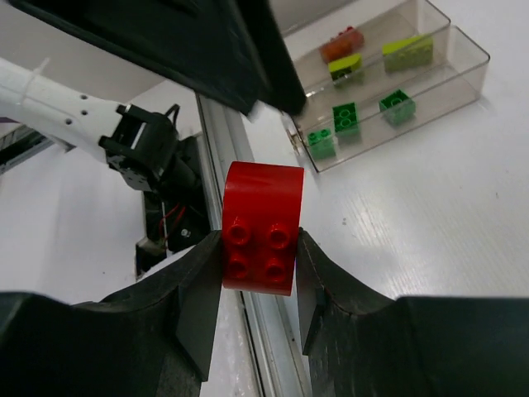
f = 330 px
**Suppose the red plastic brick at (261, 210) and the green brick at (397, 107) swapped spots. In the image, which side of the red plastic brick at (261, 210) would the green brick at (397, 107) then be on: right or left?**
left

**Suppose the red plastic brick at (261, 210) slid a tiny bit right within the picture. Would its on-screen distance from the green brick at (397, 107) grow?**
no

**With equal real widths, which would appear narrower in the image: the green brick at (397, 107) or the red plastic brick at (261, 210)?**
the green brick

